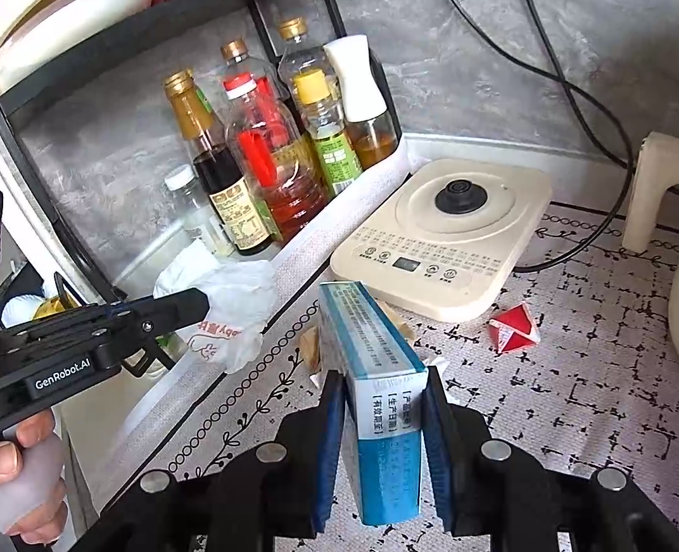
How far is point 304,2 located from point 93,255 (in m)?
0.43

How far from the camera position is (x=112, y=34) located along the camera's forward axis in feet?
0.80

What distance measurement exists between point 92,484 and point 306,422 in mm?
372

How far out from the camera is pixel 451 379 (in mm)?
279

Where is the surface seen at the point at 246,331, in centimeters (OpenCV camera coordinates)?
(-5.7, 3.3, 23.0)

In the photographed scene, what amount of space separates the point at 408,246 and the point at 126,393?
1.167 ft

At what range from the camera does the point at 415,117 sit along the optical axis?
1.564ft

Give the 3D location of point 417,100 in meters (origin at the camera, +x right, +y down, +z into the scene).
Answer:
(0.095, -0.225, 0.455)

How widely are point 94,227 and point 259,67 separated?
301 mm

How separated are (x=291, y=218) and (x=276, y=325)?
0.425 ft

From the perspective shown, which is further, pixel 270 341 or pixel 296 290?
pixel 296 290

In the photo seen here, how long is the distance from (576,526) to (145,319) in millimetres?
183

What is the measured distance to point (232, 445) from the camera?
0.30 m

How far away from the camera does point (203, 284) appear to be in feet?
0.67

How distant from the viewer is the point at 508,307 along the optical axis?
307 mm

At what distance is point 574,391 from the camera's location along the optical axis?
23.1 centimetres

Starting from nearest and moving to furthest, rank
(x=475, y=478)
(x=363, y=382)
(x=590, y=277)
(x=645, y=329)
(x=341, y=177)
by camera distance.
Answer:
(x=475, y=478) → (x=363, y=382) → (x=645, y=329) → (x=590, y=277) → (x=341, y=177)

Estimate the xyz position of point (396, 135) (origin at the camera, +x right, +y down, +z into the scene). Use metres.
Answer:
(0.071, -0.182, 0.476)

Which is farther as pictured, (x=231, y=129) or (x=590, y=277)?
(x=231, y=129)

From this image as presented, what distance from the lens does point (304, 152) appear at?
1.417ft

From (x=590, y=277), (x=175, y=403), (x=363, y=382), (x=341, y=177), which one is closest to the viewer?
(x=363, y=382)

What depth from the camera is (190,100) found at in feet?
1.27
